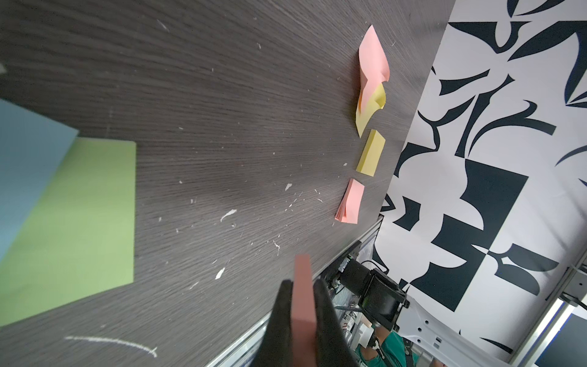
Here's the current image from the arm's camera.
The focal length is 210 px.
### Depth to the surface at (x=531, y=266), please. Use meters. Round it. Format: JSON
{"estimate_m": 0.53}

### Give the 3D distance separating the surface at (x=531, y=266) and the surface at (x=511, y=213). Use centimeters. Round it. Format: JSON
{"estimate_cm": 13}

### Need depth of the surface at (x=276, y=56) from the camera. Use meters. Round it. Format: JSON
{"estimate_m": 0.16}

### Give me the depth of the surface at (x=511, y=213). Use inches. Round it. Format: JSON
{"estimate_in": 22}

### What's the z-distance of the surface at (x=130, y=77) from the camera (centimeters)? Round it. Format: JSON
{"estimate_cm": 10}

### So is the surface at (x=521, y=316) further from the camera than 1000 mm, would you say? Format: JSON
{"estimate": false}

